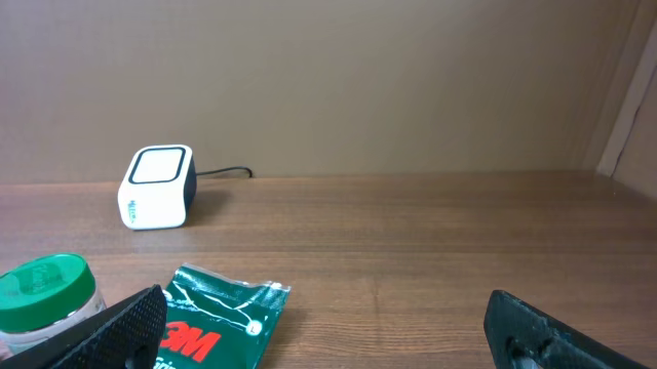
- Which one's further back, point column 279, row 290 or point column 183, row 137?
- point column 183, row 137
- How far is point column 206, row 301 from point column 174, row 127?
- 14.9 inches
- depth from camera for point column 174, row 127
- 23.2 inches
